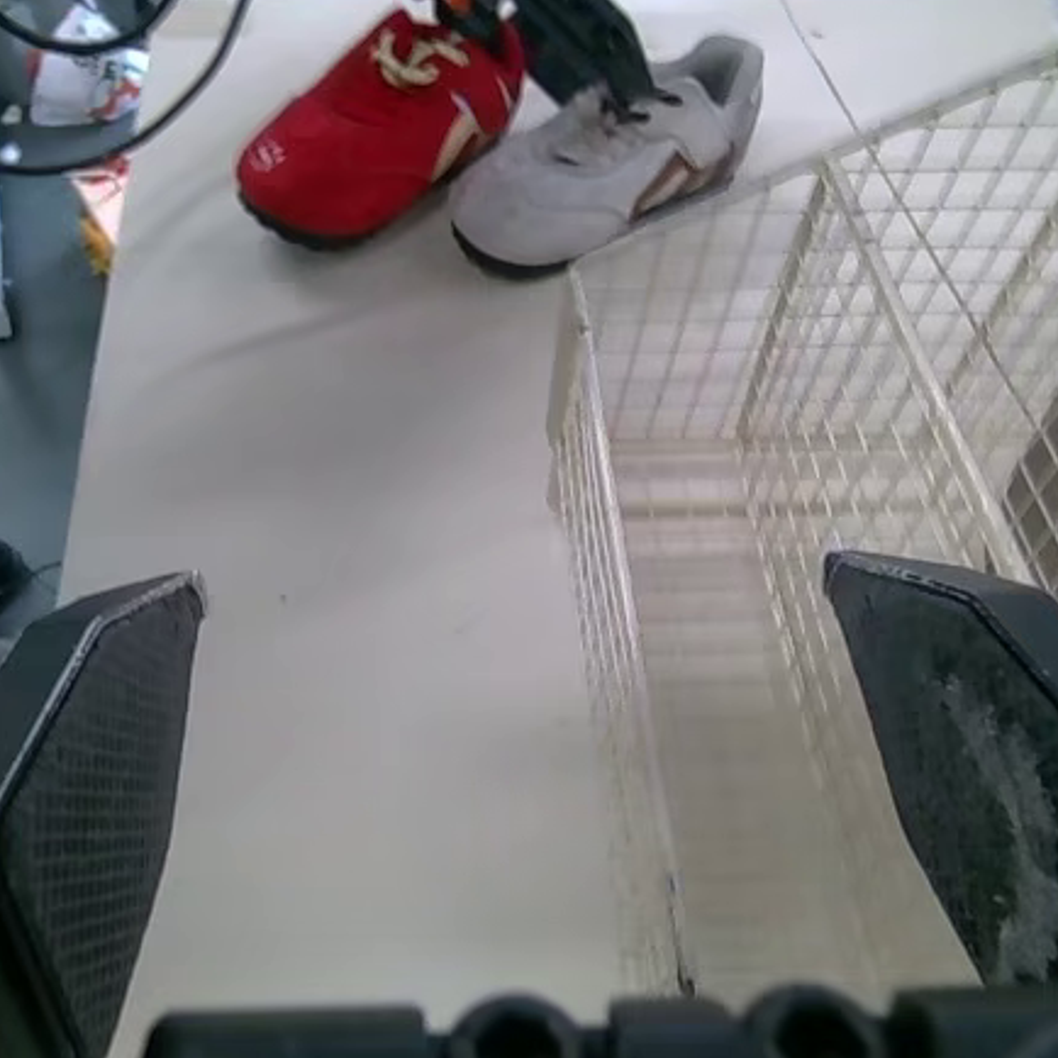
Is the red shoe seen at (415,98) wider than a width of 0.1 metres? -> no
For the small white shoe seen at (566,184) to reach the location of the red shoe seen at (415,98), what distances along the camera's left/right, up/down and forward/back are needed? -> left 0.066 metres / up 0.040 metres / forward 0.007 metres
